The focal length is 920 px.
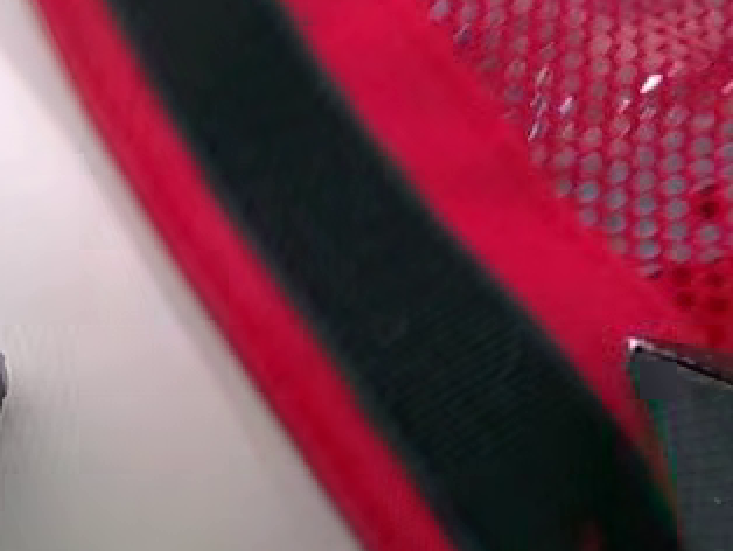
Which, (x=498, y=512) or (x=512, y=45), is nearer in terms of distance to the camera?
(x=498, y=512)

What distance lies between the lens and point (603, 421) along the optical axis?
0.109 m

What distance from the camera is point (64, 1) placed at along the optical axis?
0.120m

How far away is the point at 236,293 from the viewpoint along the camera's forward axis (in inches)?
4.24

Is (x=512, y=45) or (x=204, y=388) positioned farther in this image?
(x=512, y=45)

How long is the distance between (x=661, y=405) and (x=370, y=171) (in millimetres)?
44

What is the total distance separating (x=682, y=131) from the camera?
0.441 feet

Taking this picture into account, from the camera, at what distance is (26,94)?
0.113m

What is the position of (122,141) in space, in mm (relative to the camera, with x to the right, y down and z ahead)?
(-31, -17, 113)

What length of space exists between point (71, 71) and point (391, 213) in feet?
0.149

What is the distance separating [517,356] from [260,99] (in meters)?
0.046

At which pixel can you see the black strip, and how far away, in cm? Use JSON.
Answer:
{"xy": [393, 430], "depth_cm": 10.4}

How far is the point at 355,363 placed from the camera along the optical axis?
0.349 ft

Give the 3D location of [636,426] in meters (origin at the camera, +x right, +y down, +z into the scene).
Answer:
(0.030, 0.017, 0.109)

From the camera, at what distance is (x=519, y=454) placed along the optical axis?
0.105 meters

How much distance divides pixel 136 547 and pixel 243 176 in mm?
47

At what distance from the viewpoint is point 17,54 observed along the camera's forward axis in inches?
4.54
